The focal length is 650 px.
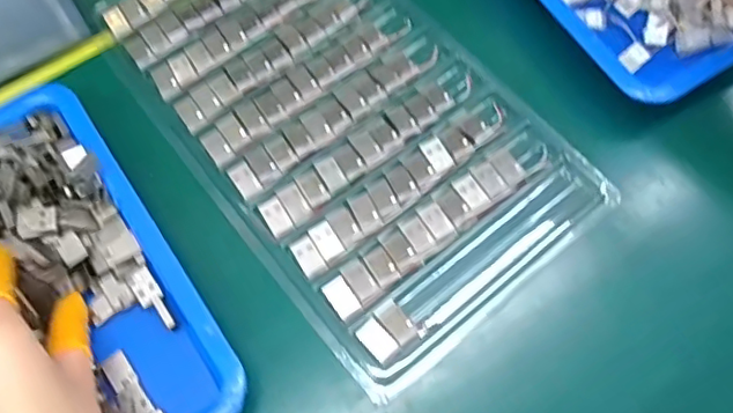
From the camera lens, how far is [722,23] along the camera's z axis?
0.37 m

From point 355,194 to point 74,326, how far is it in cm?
15.0

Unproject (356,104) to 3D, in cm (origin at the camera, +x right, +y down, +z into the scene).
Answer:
(-0.6, -5.7, 36.6)

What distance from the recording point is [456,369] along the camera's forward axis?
316mm

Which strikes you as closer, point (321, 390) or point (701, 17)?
point (321, 390)

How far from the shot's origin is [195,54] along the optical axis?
38.6 cm

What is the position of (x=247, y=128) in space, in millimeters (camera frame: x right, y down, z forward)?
(-66, -43, 363)

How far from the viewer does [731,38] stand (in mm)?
370

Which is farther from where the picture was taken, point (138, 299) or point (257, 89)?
point (257, 89)

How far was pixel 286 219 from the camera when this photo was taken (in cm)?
34.2

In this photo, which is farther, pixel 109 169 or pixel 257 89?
pixel 257 89

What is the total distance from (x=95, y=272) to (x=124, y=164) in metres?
0.08

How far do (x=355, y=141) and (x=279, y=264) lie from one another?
0.08m

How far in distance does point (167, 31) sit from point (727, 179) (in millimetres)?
337

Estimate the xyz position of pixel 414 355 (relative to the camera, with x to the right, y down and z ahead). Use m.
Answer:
(0.023, 0.071, 0.313)

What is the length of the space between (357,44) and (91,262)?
0.620 ft

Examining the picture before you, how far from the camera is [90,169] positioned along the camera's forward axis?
0.33 meters

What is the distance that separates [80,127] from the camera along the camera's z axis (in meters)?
0.35

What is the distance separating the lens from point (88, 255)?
0.33 m

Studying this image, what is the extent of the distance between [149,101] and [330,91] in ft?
0.35

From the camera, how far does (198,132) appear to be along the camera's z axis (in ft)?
1.20
